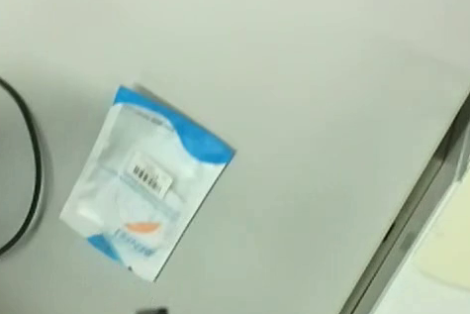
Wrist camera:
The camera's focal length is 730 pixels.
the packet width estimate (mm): 147
